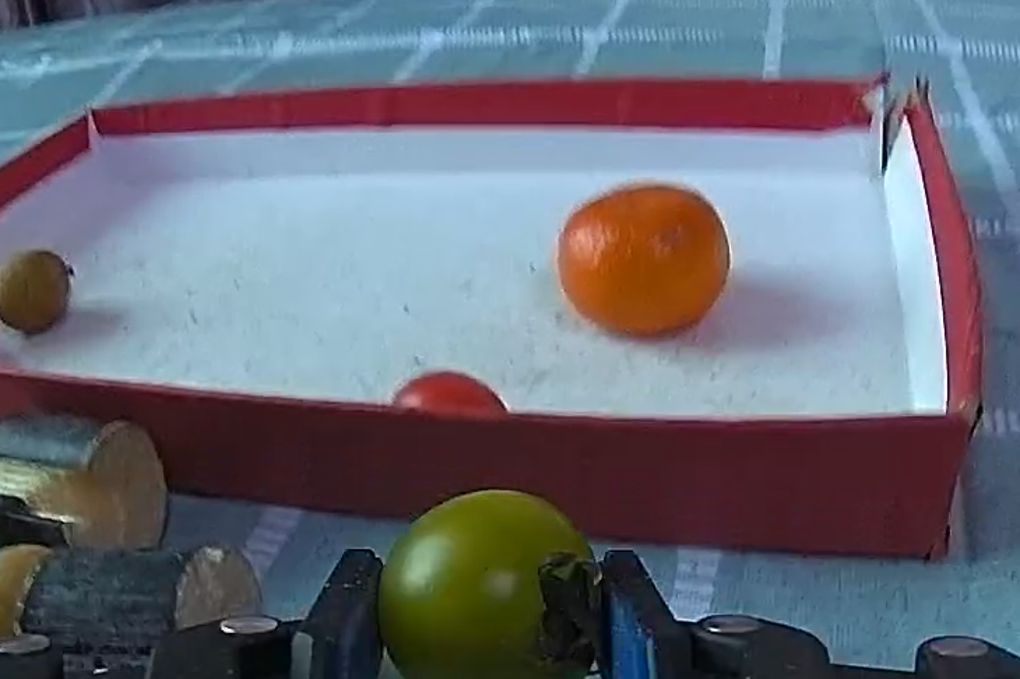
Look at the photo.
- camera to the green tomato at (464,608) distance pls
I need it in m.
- Approximately 0.124 m.
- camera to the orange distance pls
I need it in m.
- Approximately 0.262 m.
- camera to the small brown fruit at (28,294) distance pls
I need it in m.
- Approximately 0.302 m.
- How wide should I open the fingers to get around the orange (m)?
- I'd put it at 0.045 m.
